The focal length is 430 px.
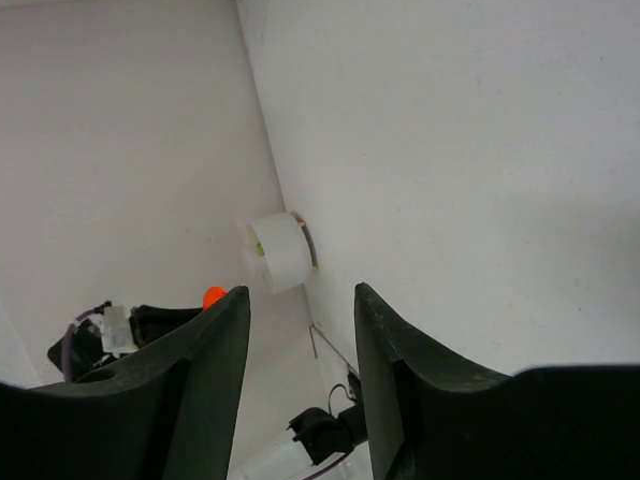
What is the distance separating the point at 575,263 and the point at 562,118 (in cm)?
9.3

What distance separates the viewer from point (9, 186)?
706 mm

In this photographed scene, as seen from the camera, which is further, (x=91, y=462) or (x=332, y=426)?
(x=332, y=426)

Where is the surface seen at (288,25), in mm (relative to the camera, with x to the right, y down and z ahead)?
(-44, -297, 581)

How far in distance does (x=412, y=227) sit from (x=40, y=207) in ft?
2.142

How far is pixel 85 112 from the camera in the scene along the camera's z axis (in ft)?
2.373

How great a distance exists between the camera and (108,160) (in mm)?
756

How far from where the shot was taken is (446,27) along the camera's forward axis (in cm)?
31.4

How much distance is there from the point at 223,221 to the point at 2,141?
39.4 centimetres

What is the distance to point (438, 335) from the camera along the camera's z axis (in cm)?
47.1

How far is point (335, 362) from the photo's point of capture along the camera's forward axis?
0.895 metres

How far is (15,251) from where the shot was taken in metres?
0.731

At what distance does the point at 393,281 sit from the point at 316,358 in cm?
56.6

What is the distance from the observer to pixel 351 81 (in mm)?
469

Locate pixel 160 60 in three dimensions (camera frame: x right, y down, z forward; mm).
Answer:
(-285, -321, 750)

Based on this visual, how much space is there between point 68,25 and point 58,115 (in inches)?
5.78

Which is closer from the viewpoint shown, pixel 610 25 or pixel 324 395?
pixel 610 25

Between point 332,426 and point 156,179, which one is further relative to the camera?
point 156,179

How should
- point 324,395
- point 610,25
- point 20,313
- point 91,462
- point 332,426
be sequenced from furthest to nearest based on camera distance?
point 324,395
point 20,313
point 332,426
point 610,25
point 91,462

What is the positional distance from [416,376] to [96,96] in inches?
32.07

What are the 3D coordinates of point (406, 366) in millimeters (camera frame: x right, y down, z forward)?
(16, 23, 77)

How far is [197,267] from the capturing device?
0.867 metres

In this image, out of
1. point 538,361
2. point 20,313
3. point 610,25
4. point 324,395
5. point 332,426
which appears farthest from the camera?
point 324,395
